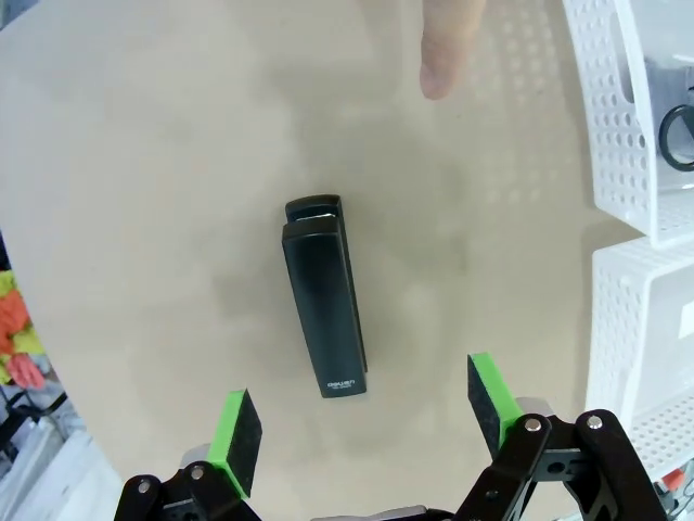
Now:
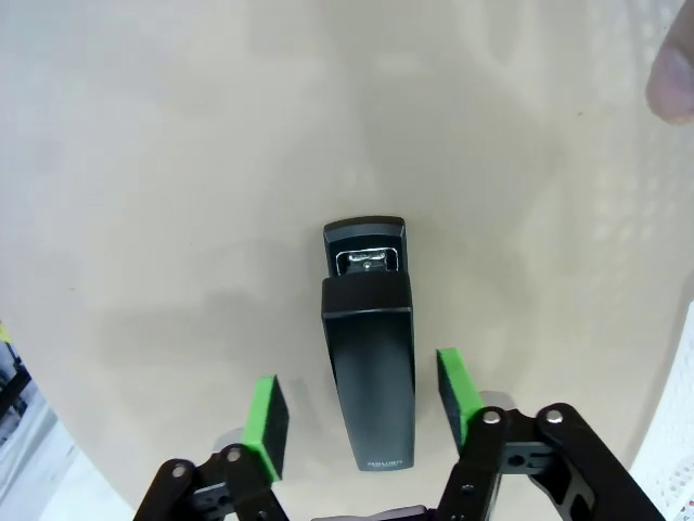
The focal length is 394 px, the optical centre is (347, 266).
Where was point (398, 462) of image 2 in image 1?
[351, 382]
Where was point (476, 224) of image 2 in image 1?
[391, 197]
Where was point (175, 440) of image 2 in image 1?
[174, 403]
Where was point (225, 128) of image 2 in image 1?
[218, 142]
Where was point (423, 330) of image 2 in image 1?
[363, 281]
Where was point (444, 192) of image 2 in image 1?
[365, 176]
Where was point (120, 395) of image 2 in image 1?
[130, 363]
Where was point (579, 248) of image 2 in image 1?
[475, 210]
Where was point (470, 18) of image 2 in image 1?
[374, 59]
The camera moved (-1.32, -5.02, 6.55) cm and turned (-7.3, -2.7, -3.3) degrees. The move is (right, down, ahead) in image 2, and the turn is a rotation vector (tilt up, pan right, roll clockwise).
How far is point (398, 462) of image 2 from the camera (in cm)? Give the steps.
In image 1: (351, 382)
Lens distortion: too large to triangulate
Depth by eye ≈ 16.2 cm
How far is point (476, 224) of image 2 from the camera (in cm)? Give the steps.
In image 1: (391, 197)
Lens distortion: small
Corrected for the turn = (391, 197) rotated by (7.3, 2.7, 3.3) degrees = (417, 146)
Disparity in y = 146 - 224 = -78 px
Pixels from centre = 146 - 266 = -120 px
Depth = (focal length * move down - pixels from centre * move ahead) / disparity = (394 * (-5.02) - (-120) * 6.55) / (-78) = (-1977.88 - (-786)) / (-78) = -1191.88 / (-78) = 15.3 cm
